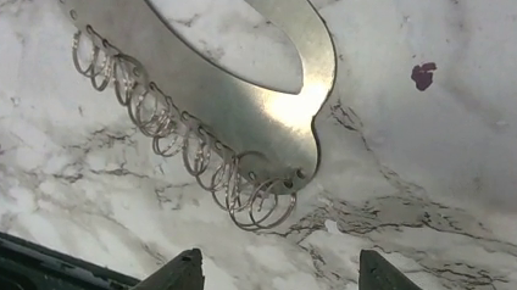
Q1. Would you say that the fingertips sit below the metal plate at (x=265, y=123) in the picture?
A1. yes

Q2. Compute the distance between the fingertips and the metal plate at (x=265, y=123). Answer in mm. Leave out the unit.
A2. 70

